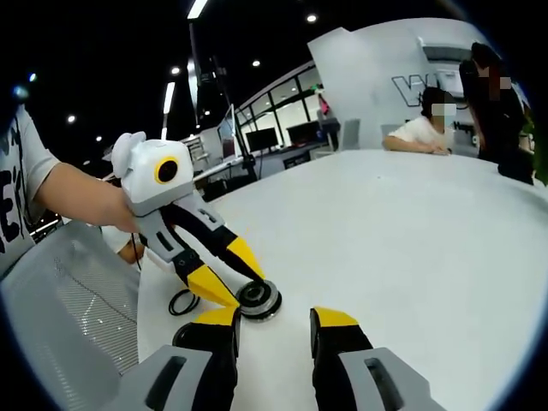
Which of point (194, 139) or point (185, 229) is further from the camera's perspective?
point (194, 139)

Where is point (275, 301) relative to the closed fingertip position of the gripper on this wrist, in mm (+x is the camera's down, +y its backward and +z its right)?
(11, -20, -5)

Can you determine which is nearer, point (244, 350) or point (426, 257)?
point (244, 350)

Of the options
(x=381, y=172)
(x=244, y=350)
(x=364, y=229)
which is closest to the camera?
(x=244, y=350)

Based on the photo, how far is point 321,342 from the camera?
0.211 feet

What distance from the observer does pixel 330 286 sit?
16.5 centimetres

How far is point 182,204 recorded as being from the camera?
0.585 feet

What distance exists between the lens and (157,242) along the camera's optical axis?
13.9 cm

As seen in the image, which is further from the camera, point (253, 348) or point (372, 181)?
point (372, 181)

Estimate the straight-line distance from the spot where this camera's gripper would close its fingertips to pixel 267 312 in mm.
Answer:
26

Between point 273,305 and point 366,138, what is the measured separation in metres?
2.311

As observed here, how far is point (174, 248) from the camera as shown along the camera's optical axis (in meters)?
0.143

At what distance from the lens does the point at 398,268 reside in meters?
0.154

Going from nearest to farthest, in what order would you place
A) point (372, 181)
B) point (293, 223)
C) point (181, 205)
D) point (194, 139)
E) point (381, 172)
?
point (181, 205)
point (293, 223)
point (372, 181)
point (381, 172)
point (194, 139)

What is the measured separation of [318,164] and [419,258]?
63.7 cm

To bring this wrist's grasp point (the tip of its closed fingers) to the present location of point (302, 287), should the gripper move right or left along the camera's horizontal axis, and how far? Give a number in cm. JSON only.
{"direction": "right", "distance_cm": 2.3}

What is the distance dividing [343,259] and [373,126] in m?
2.202

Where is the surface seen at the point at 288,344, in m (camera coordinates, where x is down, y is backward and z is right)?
(0.101, -0.119, 0.010)

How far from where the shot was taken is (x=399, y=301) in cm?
12.1

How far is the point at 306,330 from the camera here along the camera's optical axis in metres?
0.128

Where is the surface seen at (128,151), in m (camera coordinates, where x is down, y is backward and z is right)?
(-0.063, -0.119, -0.139)

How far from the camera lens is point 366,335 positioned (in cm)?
10.6

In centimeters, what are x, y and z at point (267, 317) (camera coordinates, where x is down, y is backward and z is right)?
(8.8, -14.3, -0.7)

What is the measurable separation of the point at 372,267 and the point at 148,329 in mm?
268

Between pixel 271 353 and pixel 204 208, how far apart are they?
0.157m

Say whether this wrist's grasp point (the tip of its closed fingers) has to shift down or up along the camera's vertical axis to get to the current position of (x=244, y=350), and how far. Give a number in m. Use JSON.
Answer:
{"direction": "down", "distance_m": 0.049}

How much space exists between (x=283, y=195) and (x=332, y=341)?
0.410 meters
